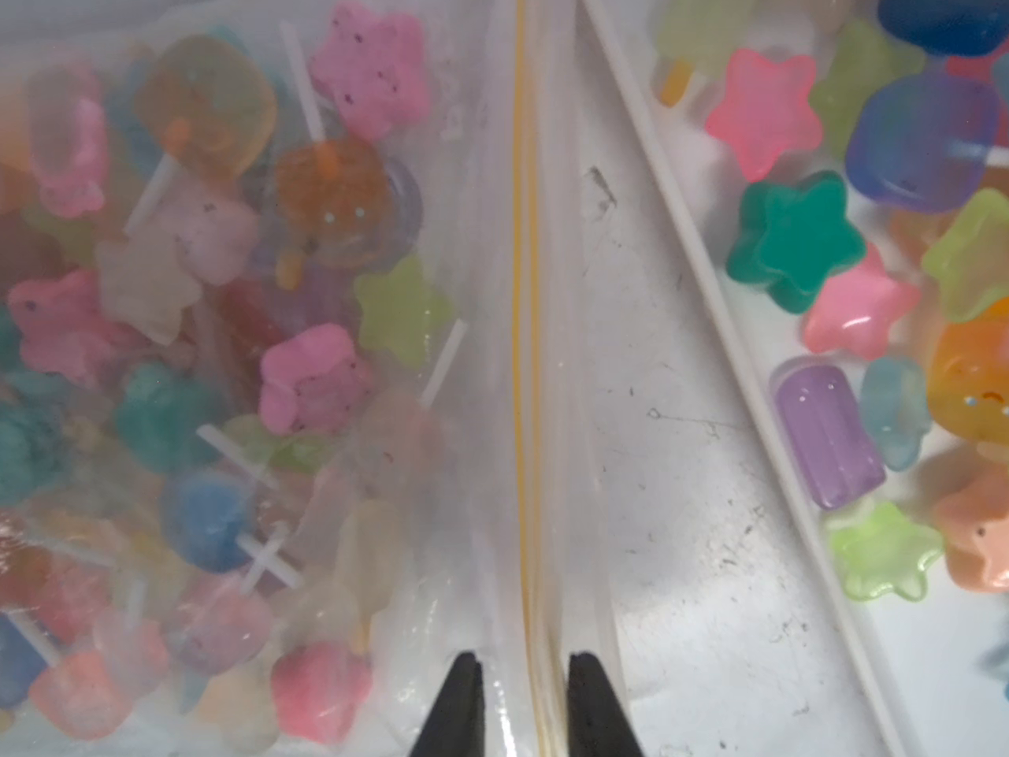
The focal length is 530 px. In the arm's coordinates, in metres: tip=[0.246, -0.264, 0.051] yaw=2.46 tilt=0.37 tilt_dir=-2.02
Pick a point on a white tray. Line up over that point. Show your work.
White tray: at (754, 375)
Spot straight below the gripper: (546, 595)
Gap right in the picture ≈ 0.044 m
Gap up in the picture ≈ 0.050 m
Picture right, in the arm's axes = (cos(yaw), sin(yaw)) = (cos(2.46), sin(2.46)) = (-0.777, 0.630)
Picture up, in the arm's axes = (-sin(yaw), cos(yaw)) = (-0.630, -0.777)
Move = gap right · picture right + gap up · picture up = 0.044 · (-0.777, 0.630) + 0.050 · (-0.630, -0.777) = (-0.066, -0.011) m
Goal = tip + move = (0.246, -0.264) + (-0.066, -0.011) = (0.180, -0.275) m
Length of the move = √((-0.066)² + (-0.011)²) = 0.067 m
Lined up already (within 0.02 m)? 0.067 ≥ 0.02, so no
